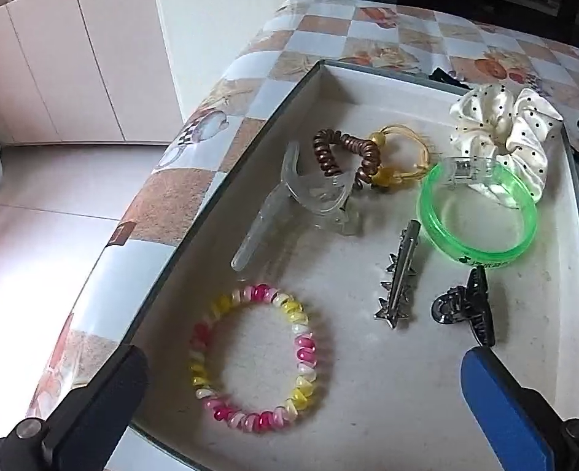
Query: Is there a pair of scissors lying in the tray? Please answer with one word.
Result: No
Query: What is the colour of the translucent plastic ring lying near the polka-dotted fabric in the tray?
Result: Bright green
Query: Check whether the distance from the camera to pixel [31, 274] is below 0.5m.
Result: no
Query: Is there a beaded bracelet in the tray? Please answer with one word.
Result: Yes
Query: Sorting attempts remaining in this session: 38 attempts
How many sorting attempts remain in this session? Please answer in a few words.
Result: 38 attempts
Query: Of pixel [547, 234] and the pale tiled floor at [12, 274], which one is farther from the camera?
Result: the pale tiled floor at [12, 274]
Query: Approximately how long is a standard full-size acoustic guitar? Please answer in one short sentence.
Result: A standard full-size acoustic guitar is approximately one metre long.
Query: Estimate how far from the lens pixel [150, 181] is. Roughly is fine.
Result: 0.27m
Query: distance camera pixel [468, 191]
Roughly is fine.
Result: 0.23m
